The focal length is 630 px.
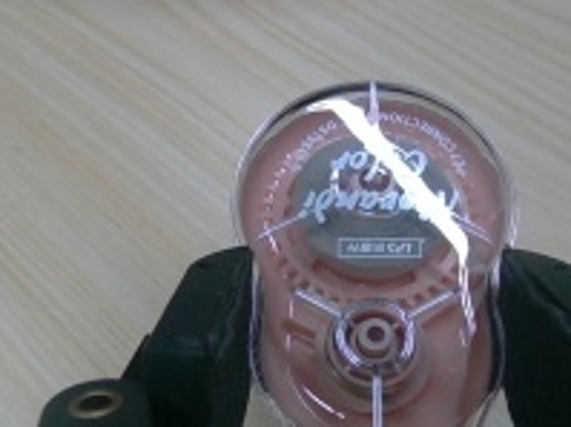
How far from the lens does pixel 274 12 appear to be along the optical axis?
0.772 ft

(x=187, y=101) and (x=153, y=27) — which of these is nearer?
(x=187, y=101)

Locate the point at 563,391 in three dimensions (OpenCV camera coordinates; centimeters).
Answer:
(3.3, 2.1, 7.1)

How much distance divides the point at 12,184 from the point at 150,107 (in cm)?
4.9

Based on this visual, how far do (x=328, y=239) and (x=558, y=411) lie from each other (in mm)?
38

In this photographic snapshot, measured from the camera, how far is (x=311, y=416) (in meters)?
0.083

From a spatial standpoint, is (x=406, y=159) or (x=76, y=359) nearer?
(x=406, y=159)

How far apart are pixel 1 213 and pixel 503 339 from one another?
0.501 ft

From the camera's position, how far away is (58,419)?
6.3cm

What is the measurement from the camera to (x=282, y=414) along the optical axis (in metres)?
0.085

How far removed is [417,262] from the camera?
0.290ft

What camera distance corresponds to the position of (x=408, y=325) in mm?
85

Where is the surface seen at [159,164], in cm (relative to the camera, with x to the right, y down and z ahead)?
(-3.9, -1.5, 19.7)

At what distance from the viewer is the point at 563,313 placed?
74 mm

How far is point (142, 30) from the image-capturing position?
0.231 metres

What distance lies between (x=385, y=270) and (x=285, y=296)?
0.59 inches

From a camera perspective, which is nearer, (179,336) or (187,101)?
(179,336)

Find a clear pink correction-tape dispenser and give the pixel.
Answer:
(374, 322)
